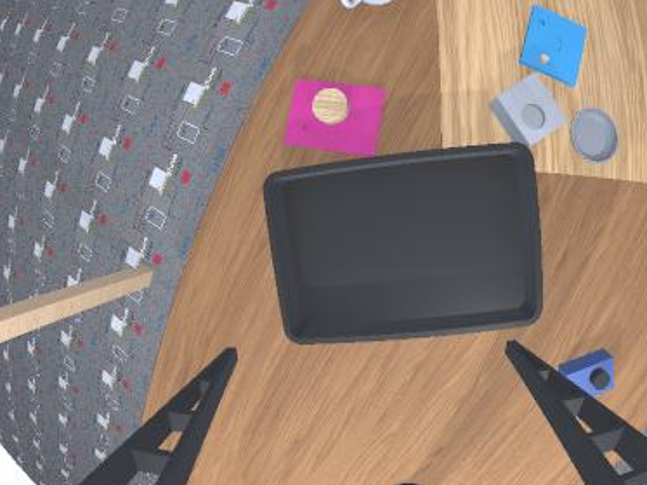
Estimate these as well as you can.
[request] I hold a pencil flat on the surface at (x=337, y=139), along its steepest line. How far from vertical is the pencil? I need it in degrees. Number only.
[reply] 90
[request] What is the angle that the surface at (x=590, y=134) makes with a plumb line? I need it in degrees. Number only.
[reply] 90
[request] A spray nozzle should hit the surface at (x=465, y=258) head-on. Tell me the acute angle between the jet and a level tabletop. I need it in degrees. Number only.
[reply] 90
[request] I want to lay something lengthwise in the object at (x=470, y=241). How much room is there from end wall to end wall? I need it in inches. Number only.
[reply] 13
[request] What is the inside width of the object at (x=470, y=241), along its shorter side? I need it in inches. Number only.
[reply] 9
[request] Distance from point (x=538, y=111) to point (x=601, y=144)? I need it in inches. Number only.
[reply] 5
